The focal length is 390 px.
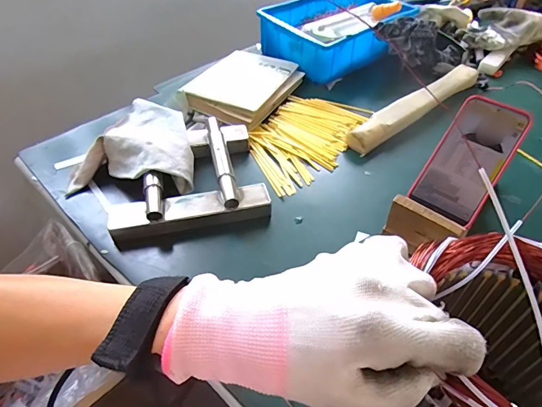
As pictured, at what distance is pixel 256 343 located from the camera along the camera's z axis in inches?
7.50

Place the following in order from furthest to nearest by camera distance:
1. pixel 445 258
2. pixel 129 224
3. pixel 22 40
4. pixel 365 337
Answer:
pixel 22 40 → pixel 129 224 → pixel 445 258 → pixel 365 337

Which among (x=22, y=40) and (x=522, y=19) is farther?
(x=22, y=40)

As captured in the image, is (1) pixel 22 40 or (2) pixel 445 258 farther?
(1) pixel 22 40

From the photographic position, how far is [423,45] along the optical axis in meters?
0.769

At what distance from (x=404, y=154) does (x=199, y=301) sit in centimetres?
47.4

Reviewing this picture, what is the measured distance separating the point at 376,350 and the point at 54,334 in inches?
6.58

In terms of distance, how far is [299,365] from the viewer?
183 mm

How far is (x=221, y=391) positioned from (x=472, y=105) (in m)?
0.441

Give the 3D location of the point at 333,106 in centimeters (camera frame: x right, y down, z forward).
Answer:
(10.9, -17.0, 68.8)

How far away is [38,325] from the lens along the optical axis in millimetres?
213

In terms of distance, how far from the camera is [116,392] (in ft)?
2.762

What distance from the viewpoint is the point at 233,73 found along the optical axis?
68.7 centimetres

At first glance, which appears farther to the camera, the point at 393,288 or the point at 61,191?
the point at 61,191

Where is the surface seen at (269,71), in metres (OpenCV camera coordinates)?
(-0.002, -0.238, 0.708)

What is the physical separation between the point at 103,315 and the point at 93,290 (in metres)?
0.023

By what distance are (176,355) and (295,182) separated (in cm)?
38.2

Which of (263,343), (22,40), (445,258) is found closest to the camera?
(263,343)

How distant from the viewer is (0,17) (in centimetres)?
84.7

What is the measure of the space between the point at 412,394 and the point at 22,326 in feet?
0.677

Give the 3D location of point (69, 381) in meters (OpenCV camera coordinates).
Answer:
(-0.320, 0.283, 0.626)

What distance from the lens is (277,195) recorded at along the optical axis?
1.754ft

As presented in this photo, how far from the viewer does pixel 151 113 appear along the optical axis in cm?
57.3
